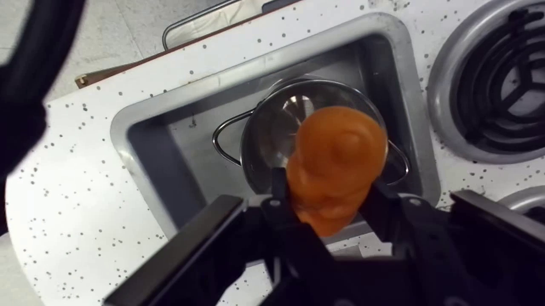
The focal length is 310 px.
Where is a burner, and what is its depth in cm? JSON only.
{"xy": [506, 132], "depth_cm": 25.5}
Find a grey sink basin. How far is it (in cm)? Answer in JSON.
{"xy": [358, 54], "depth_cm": 26.4}
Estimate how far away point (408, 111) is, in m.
0.253
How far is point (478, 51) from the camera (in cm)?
23.4
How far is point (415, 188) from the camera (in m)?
0.284
